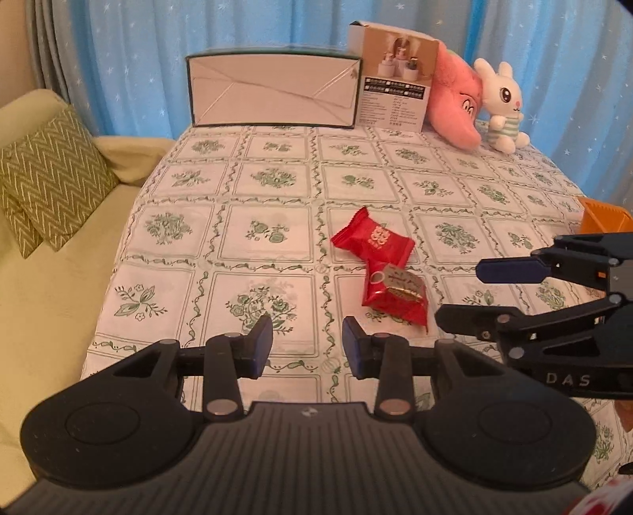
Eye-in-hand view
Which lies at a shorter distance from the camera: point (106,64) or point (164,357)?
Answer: point (164,357)
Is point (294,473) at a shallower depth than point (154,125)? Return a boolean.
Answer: true
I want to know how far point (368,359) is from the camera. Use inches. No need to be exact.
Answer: approximately 4 in
